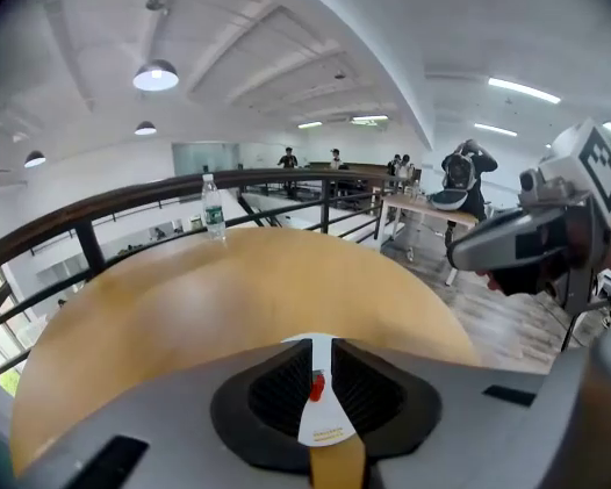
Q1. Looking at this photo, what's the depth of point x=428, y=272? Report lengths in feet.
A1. 6.0 ft

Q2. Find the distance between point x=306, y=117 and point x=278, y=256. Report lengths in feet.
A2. 22.4 ft

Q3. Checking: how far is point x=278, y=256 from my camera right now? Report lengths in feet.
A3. 1.7 ft

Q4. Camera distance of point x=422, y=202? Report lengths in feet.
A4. 5.5 ft

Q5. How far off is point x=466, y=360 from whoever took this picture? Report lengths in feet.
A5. 0.6 ft

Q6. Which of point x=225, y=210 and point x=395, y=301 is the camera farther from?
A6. Point x=225, y=210

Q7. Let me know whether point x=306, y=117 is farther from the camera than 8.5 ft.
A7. Yes

